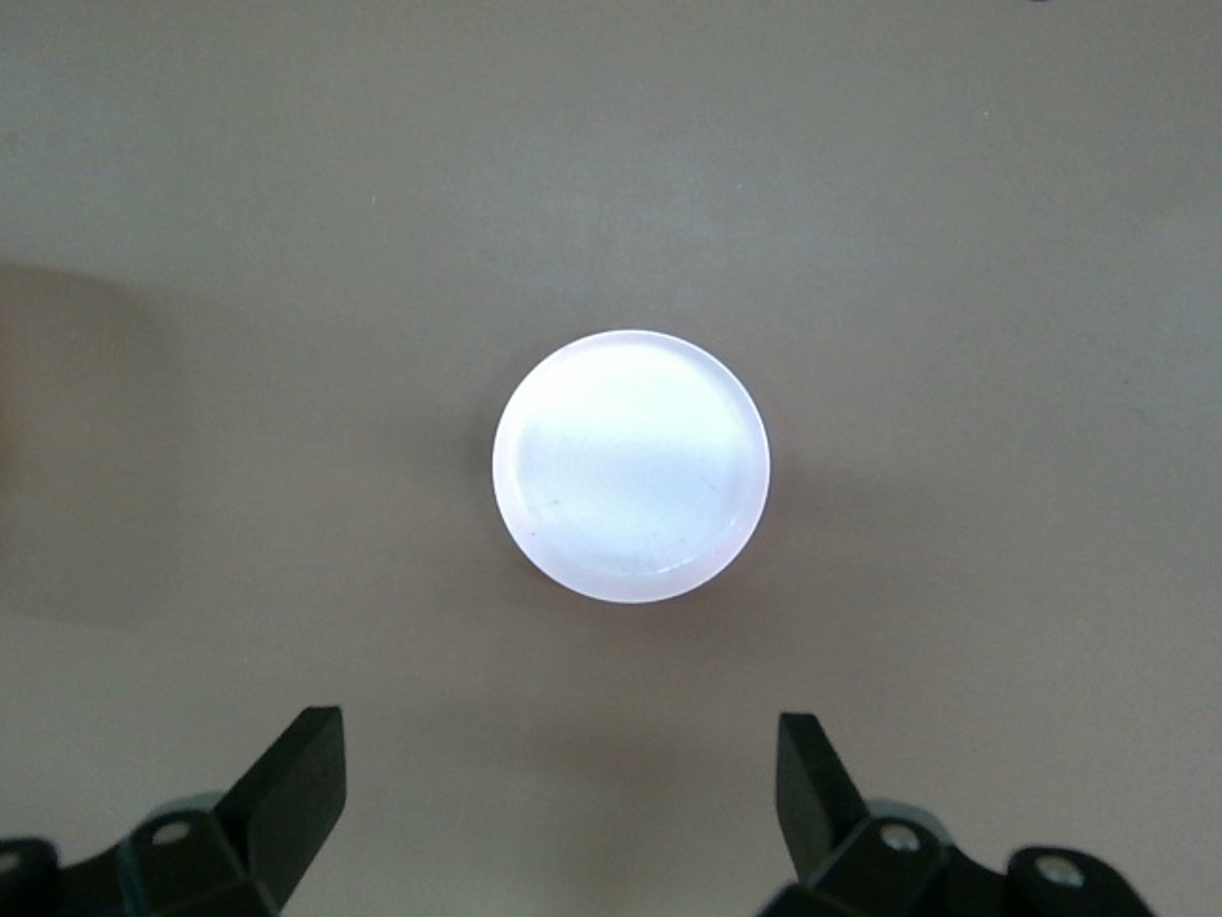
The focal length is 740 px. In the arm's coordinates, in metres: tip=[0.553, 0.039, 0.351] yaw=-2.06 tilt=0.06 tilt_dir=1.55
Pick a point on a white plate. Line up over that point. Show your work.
White plate: pixel (631, 453)
Spot straight below the gripper: (623, 475)
Offset right in the image ≈ 0.005 m
Offset up in the image ≈ 0.015 m
Image right, in the arm's axes = (cos(yaw), sin(yaw)) = (cos(-2.06), sin(-2.06)) = (-0.470, -0.883)
Image up, in the arm's axes = (-sin(yaw), cos(yaw)) = (0.883, -0.470)
Move = offset right × image right + offset up × image up = 0.005 × (-0.470, -0.883) + 0.015 × (0.883, -0.470) = (0.011, -0.011) m
New position = tip + move = (0.553, 0.039) + (0.011, -0.011) = (0.564, 0.028) m
Length of the move = √(0.011² + (-0.011)²) = 0.016 m
Lined up before moving (within 0.02 m)? 0.016 < 0.02, so yes
